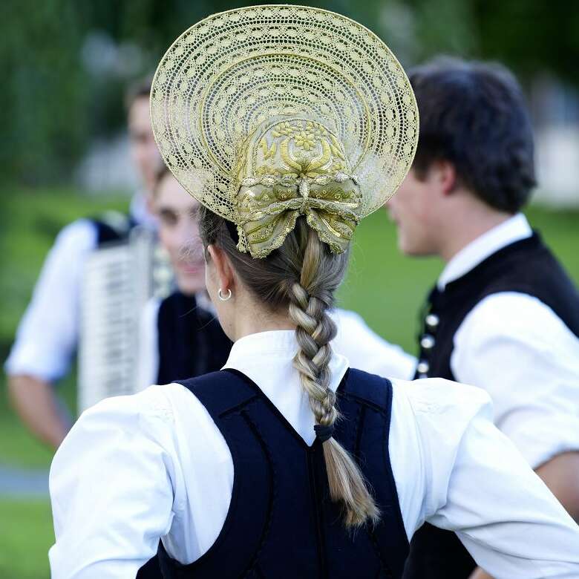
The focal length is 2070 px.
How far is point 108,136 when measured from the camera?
192ft

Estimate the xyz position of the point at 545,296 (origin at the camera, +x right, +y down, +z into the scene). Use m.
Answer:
(0.61, 0.02, 4.91)

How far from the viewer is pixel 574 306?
16.3 ft

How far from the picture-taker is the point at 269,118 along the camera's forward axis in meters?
3.60

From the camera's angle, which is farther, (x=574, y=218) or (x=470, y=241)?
(x=574, y=218)

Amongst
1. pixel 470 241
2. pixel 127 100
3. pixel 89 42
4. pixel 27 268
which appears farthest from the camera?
pixel 27 268

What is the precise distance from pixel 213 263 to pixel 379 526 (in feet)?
1.86

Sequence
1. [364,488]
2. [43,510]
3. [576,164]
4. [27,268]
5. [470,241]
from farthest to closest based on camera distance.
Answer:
[576,164] → [27,268] → [43,510] → [470,241] → [364,488]

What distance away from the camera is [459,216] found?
5.48m

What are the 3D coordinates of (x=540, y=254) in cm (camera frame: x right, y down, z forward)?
(63, -9, 519)

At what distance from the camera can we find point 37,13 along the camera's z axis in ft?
52.7

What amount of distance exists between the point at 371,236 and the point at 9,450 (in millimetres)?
31775

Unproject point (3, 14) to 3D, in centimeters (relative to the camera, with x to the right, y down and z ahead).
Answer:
(-223, -214, 1609)

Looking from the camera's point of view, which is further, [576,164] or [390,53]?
[576,164]

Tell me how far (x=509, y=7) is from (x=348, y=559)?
138 ft

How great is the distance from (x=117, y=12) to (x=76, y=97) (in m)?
1.93

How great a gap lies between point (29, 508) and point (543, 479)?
8819 mm

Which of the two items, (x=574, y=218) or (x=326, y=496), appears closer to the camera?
(x=326, y=496)

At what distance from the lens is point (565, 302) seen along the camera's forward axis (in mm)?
4937

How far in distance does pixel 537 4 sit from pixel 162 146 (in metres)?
41.9

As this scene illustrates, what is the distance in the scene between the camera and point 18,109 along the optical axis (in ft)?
52.6

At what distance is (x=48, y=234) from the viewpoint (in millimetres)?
20812

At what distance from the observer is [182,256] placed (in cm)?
439
